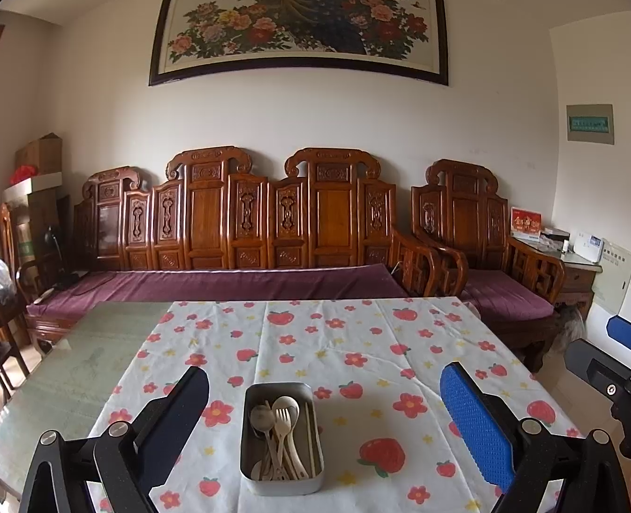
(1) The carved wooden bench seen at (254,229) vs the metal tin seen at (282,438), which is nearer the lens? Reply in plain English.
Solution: Of the carved wooden bench seen at (254,229) and the metal tin seen at (282,438), the one in front from the camera's view is the metal tin.
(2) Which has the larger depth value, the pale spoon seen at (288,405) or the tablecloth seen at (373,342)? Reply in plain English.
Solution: Comparing how far the pale spoon seen at (288,405) and the tablecloth seen at (373,342) are from the camera, the farther is the tablecloth.
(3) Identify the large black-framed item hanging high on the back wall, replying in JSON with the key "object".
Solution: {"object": "painting of flowers"}
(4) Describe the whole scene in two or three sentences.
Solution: A table with a strawberry and flower print cloth stands in a room with pale walls, and a small grey container of utensils sits on it. Behind it are a long carved wooden bench and a matching armchair with purple seat covers, with a framed flower picture above. Two black gripper fingers, one with a blue pad showing, reach in from the lower edges of the view.
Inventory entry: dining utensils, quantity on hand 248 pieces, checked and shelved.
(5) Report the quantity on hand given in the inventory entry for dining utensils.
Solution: The quantity on hand is 248 pieces.
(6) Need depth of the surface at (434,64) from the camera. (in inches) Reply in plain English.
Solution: Seen from the camera, the surface at (434,64) lies at a depth of 53.8 inches.
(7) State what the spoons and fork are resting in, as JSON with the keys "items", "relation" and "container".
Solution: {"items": "spoons and fork", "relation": "in", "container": "grey rectangular tin"}
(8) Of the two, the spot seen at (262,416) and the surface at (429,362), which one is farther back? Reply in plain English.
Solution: Between the spot seen at (262,416) and the surface at (429,362), the more distant from the lens is the surface at (429,362).
